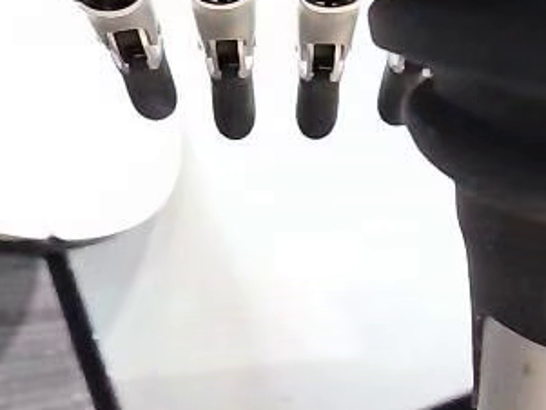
<question>How far apart, point to point, are the point at (42, 358) and the point at (71, 370), in centimeters? Return JSON.</question>
<answer>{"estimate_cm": 6}</answer>
<question>Roughly how far is the point at (39, 318) from the point at (122, 387) in the actual scene, in centimeters? Return JSON.</question>
<answer>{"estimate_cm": 18}</answer>
<question>Where along the depth axis is the point at (71, 370), counting from the camera, in centimeters? Return JSON.</question>
<answer>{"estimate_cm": 91}</answer>
<question>Along the viewing direction, how far away is the point at (39, 318), in centimeters? Return JSON.</question>
<answer>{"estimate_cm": 92}</answer>
<question>How far off is the point at (303, 278) from whoever took this picture, in centimeters? Return JSON.</question>
<answer>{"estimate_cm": 86}</answer>
<question>Distance of the point at (294, 285) from the lens, in centimeters? Return JSON.</question>
<answer>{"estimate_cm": 86}</answer>
